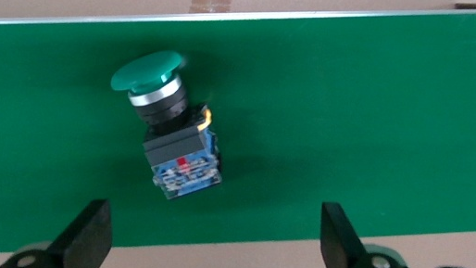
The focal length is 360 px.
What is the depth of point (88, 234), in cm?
12.8
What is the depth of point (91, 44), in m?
0.203
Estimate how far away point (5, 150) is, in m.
0.215
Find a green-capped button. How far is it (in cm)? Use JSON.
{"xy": [143, 75], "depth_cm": 18.6}
